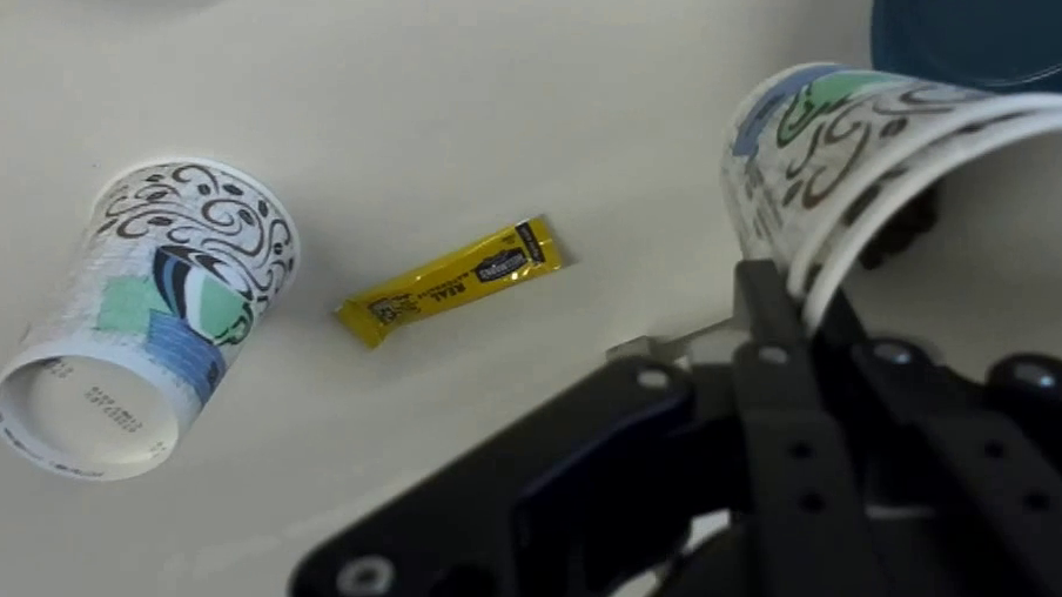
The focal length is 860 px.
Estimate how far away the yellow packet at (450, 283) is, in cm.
41.8
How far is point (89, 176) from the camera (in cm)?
37.0
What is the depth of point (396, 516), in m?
0.094
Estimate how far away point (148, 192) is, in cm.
35.0
